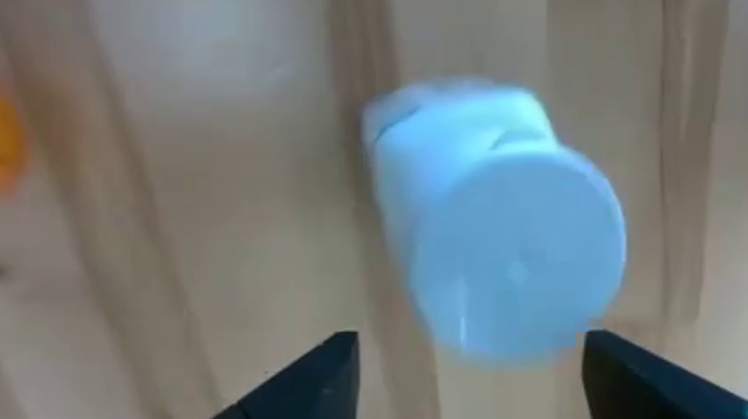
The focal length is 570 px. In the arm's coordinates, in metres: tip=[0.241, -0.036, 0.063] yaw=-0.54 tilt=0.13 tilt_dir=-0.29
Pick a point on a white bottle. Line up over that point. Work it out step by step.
White bottle: pixel (497, 241)
Spot straight below the gripper: (442, 259)
Error right in the image ≈ -0.005 m (measured in the arm's xy plane; from this camera angle, the point appears right of the landing spot)
Error up in the image ≈ 0.031 m
Image right, in the arm's axes = (cos(yaw), sin(yaw)) = (cos(-0.54), sin(-0.54)) = (0.858, -0.514)
Image up, in the arm's axes = (-sin(yaw), cos(yaw)) = (0.514, 0.858)
Move = error right × image right + error up × image up = -0.005 × (0.858, -0.514) + 0.031 × (0.514, 0.858) = (0.012, 0.029) m
Target = tip + move = (0.241, -0.036) + (0.012, 0.029) = (0.253, -0.007) m
Length of the move = √(0.012² + 0.029²) = 0.031 m
Lined up before moving (within 0.02 m)? 0.031 ≥ 0.02, so no
